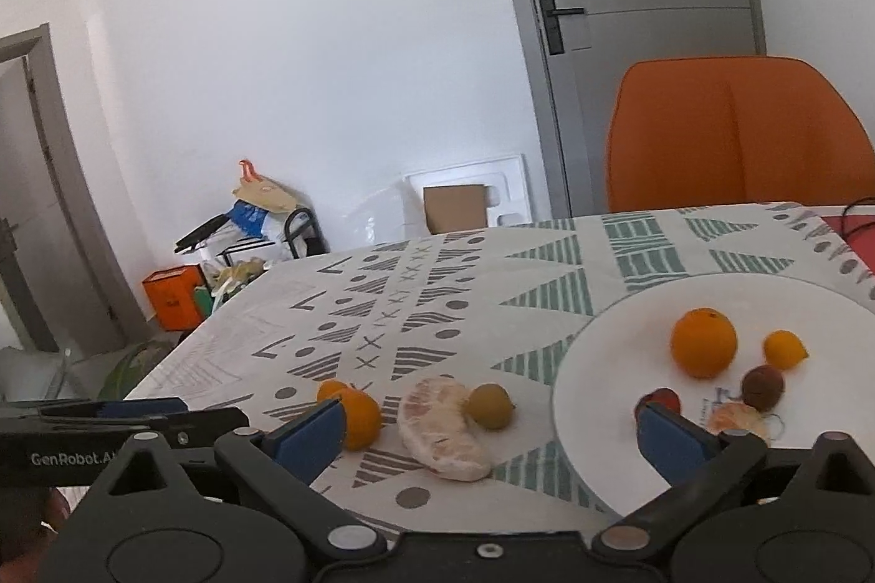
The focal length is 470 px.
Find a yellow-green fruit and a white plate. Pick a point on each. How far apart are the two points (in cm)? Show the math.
Yellow-green fruit: at (488, 405), depth ≈ 26.3 cm
White plate: at (862, 382), depth ≈ 19.6 cm
Difference in the image plane ≈ 21.0 cm
Depth difference = 26.3 - 19.6 = 6.7 cm
Total distance = √(difference in the image plane² + depth difference²) = √(21.0² + 6.7²) = 22.0 cm
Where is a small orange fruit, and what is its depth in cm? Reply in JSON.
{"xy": [703, 337], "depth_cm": 24.5}
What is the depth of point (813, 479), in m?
0.06
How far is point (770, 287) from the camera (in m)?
0.27
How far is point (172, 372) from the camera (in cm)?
39.8
